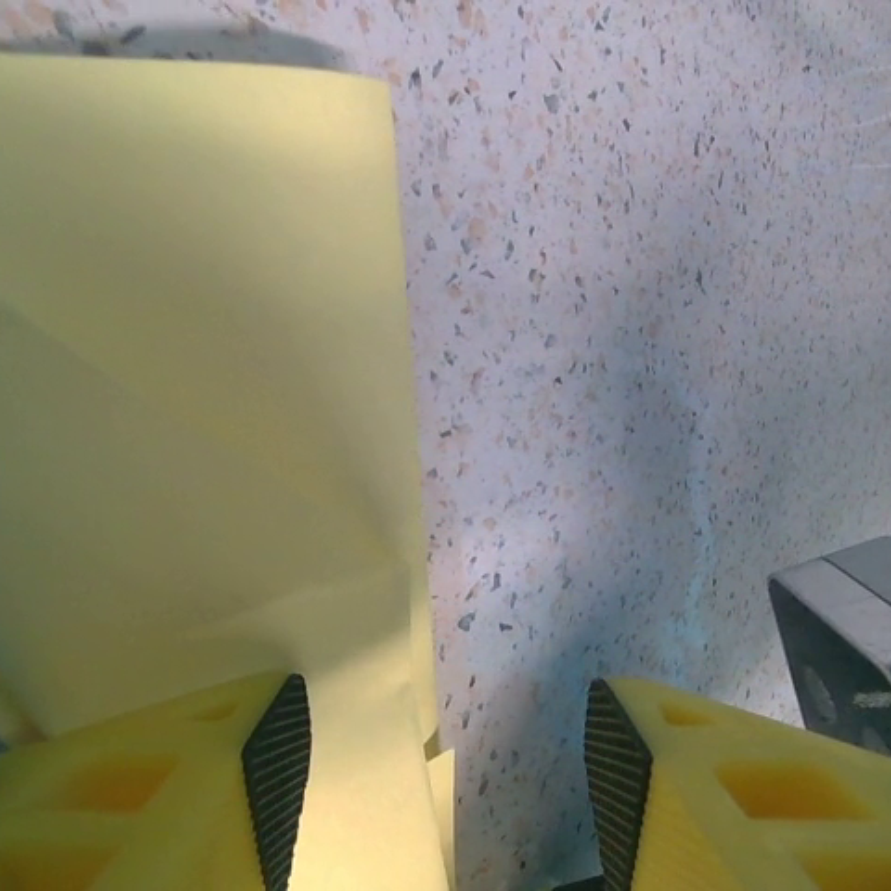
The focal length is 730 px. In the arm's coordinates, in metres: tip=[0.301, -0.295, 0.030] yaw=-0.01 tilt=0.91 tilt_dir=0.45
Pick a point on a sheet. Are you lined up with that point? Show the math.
Sheet: at (121, 372)
Going straight down, the gripper lands at: (353, 670)
Gap right in the picture ~ -0.031 m
Gap up in the picture ~ 0.044 m
Picture right, in the arm's axes = (cos(yaw), sin(yaw)) = (cos(-0.01), sin(-0.01)) = (1.000, -0.010)
Picture up, in the arm's axes = (-sin(yaw), cos(yaw)) = (0.010, 1.000)
Move = gap right * picture right + gap up * picture up = -0.031 * (1.000, -0.010) + 0.044 * (0.010, 1.000) = (-0.031, 0.044) m
Goal = tip + move = (0.301, -0.295) + (-0.031, 0.044) = (0.270, -0.251) m
Length of the move = sqrt((-0.031)**2 + 0.044**2) = 0.054 m
Lined up (within 0.02 m)? 0.054 >= 0.02, so no
